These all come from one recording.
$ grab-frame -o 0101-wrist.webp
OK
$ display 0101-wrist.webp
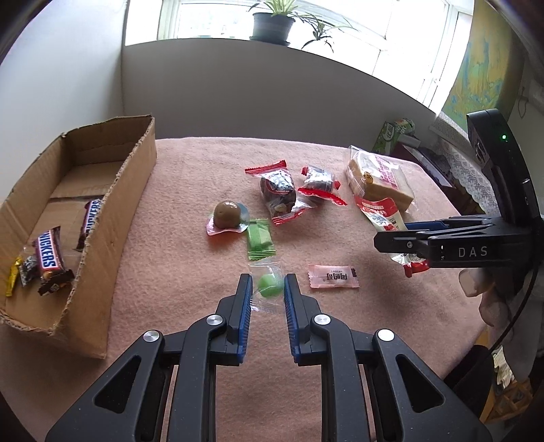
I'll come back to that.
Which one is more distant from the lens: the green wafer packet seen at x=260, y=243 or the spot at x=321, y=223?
spot at x=321, y=223
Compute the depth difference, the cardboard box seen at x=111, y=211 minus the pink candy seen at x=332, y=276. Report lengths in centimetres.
-5.2
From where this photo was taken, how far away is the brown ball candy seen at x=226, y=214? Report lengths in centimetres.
18.4
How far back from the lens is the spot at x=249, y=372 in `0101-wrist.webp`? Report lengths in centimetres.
11.0
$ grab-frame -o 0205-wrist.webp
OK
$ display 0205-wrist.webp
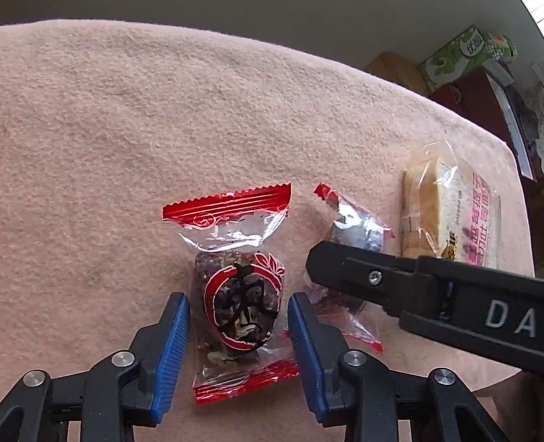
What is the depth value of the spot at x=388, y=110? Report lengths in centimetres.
22.7
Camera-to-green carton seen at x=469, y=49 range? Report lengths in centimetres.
60.4
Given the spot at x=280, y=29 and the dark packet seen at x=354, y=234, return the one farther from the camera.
spot at x=280, y=29
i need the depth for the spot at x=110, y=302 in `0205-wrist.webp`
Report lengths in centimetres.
11.4
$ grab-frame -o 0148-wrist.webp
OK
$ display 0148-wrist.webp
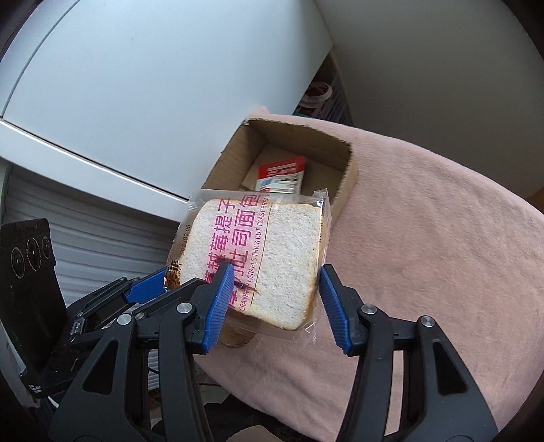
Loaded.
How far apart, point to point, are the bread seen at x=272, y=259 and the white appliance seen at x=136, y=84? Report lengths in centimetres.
28.2
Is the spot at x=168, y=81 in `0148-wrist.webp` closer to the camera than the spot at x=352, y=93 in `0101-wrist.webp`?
Yes.
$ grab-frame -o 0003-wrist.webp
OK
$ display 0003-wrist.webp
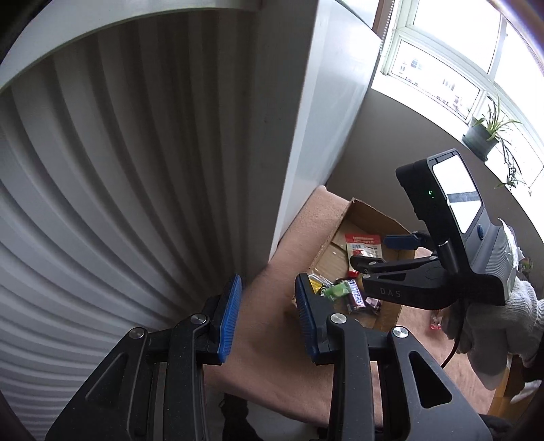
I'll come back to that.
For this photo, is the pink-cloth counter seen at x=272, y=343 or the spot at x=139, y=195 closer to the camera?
spot at x=139, y=195
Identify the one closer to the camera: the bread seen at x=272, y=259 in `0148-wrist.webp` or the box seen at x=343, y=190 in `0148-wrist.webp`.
bread
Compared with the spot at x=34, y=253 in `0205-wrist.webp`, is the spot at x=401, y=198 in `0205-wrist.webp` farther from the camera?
Yes.
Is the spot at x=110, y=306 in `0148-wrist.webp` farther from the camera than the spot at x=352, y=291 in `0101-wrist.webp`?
No.
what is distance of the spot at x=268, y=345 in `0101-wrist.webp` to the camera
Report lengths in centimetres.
12.5
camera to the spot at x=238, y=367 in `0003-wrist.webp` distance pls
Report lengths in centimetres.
25.7
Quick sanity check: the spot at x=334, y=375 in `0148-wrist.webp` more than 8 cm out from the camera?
Yes.
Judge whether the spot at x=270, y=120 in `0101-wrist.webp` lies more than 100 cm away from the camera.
No.
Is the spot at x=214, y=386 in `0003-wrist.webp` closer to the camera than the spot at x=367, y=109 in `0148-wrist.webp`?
Yes.
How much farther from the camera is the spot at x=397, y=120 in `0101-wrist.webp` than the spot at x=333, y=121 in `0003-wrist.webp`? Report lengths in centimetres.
46.0
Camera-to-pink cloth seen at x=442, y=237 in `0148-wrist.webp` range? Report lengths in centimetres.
17.1
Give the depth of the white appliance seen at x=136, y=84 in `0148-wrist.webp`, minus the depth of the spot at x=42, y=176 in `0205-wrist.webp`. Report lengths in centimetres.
8.5
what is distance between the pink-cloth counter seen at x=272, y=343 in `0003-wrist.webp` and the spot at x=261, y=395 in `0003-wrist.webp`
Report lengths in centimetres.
8.7
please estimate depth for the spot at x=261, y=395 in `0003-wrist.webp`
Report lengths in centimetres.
23.2
